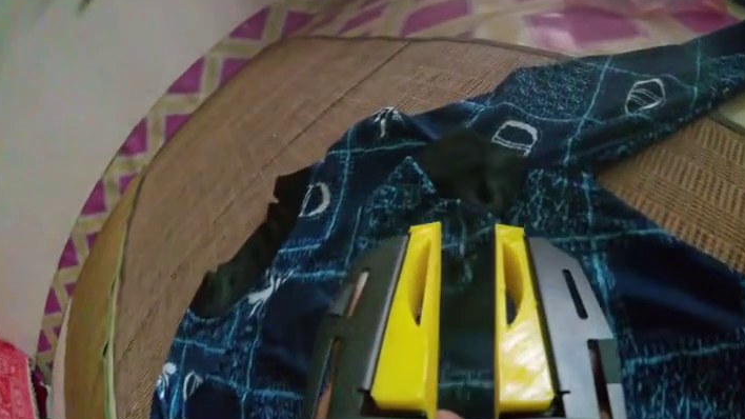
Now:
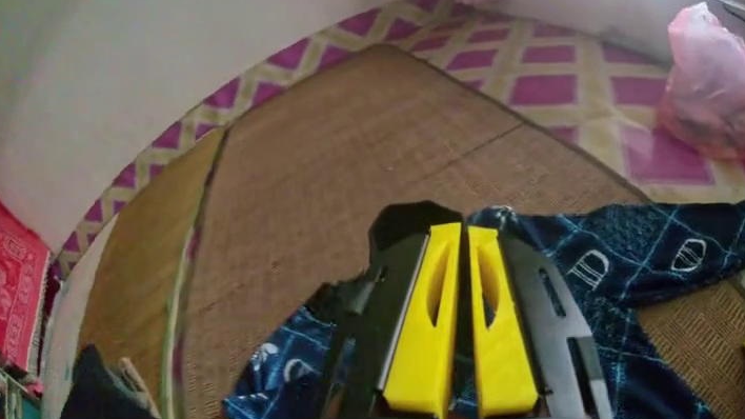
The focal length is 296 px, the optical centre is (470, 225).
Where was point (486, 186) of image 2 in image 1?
[370, 108]
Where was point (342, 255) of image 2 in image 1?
[227, 237]
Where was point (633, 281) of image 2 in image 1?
[577, 137]
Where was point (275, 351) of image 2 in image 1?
[174, 369]
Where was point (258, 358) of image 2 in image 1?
[162, 384]
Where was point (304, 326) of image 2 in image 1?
[192, 331]
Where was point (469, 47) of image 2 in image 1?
[361, 11]
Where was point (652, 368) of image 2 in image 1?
[653, 248]
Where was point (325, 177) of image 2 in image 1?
[217, 170]
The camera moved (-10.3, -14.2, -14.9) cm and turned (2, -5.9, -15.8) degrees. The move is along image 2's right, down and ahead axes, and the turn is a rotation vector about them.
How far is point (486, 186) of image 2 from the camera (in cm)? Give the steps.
Match in image 1: (370, 108)
Lens distortion: too large to triangulate
Estimated depth ≈ 67.2 cm
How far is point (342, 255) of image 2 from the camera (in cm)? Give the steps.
Match in image 1: (227, 237)
Lens distortion: too large to triangulate
Estimated depth ≈ 61.8 cm
